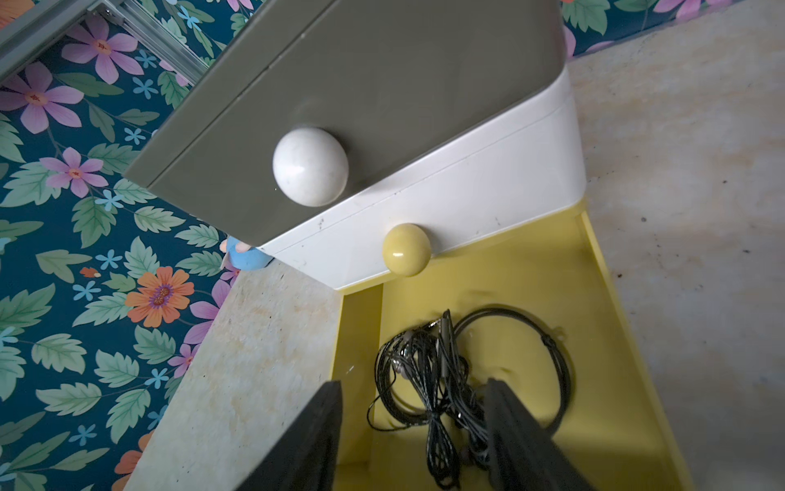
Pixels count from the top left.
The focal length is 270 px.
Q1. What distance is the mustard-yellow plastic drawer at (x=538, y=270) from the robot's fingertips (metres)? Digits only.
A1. 0.158

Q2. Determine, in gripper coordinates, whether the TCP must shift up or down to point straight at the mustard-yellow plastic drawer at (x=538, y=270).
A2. down

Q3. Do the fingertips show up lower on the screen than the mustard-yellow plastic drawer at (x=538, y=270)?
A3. yes

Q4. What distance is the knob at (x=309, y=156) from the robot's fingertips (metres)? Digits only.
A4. 0.088

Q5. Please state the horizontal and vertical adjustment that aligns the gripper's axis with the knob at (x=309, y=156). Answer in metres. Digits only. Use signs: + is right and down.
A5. (-0.037, -0.068)

